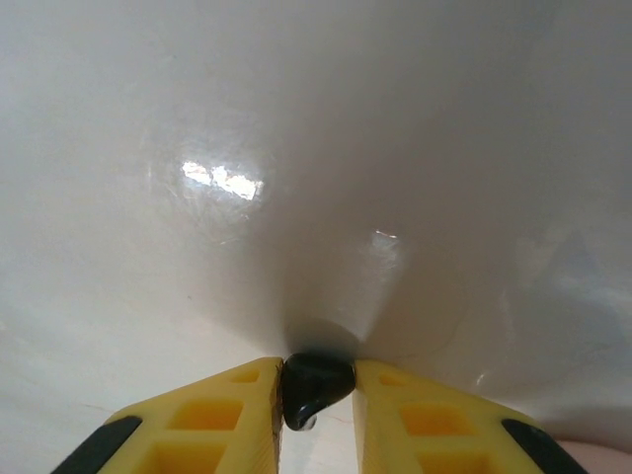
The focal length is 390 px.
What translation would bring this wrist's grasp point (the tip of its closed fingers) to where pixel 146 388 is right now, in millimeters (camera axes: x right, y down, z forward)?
(-56, 16, 31)

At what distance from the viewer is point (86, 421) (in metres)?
0.156

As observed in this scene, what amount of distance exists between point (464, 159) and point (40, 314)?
120mm

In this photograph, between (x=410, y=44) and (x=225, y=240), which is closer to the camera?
(x=410, y=44)

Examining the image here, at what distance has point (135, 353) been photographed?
0.367ft

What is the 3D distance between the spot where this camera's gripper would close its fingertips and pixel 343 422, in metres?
0.025

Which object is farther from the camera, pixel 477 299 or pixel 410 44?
pixel 477 299

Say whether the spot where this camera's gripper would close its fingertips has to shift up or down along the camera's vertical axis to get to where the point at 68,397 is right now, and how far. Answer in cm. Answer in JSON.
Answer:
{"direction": "down", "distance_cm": 2.7}

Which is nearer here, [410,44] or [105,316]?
[410,44]

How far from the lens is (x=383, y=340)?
8.4cm

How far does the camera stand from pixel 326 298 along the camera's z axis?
80 mm

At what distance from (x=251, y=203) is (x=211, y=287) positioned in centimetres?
2.7

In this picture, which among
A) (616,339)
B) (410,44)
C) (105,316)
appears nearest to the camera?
(410,44)

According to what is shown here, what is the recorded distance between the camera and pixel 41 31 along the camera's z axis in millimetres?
59

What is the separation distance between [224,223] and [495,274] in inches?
1.95

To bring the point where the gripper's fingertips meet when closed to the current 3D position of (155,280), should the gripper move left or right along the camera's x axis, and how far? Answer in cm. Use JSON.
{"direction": "left", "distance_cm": 3.8}

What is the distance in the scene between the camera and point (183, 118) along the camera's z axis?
0.204 feet

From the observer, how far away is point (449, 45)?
4.8 cm

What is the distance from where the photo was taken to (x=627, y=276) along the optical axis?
0.061m

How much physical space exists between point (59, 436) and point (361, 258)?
187mm

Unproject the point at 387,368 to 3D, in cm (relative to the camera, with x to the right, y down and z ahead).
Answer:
(1.6, 2.8, 8.2)

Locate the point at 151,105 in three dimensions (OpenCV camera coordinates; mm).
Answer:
(-26, -21, 62)

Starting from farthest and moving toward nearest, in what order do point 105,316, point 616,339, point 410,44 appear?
1. point 105,316
2. point 616,339
3. point 410,44

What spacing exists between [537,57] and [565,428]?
0.273ft

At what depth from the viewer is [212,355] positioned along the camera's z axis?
0.339 feet

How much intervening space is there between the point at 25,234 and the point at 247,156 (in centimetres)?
6.4

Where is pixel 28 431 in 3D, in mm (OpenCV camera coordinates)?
(-135, 92, 181)
